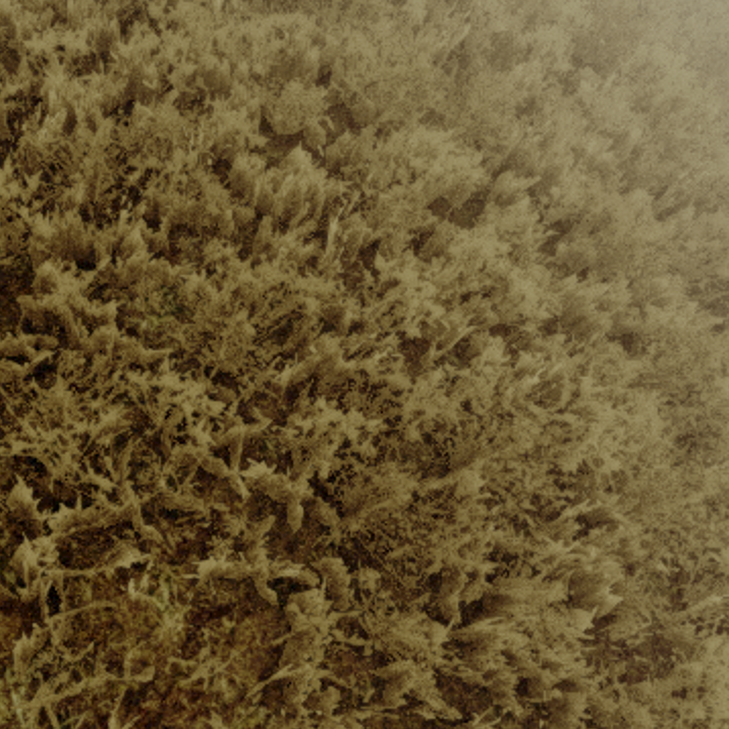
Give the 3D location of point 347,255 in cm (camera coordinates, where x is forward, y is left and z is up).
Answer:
(455, 15, 77)

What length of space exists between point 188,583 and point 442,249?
8.93 feet

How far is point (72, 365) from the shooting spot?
3256 millimetres

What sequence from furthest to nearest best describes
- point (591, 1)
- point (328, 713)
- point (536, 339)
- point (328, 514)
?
point (591, 1)
point (536, 339)
point (328, 514)
point (328, 713)

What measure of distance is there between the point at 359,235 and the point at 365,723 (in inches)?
113

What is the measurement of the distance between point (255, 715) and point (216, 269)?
2481 millimetres

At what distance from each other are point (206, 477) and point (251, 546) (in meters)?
0.45

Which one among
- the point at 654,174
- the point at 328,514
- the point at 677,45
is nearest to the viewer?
the point at 328,514

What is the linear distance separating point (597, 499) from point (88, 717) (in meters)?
2.99

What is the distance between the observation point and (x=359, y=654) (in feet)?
11.2

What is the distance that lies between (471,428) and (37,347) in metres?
2.44

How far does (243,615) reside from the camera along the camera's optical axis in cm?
325

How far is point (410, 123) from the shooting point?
4.93 metres

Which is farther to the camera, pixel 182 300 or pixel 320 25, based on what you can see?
pixel 320 25

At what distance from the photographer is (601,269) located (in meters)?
5.37

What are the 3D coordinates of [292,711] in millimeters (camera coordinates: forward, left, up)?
(3082, 357, -1600)

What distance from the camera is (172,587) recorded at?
10.4 feet

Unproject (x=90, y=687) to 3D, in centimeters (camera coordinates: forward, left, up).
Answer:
(283, 123, -144)

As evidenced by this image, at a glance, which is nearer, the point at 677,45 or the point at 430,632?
the point at 430,632

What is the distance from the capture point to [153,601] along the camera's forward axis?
309 centimetres

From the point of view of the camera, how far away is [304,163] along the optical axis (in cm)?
432

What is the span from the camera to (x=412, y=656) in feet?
11.2

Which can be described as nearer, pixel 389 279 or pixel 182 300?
pixel 182 300
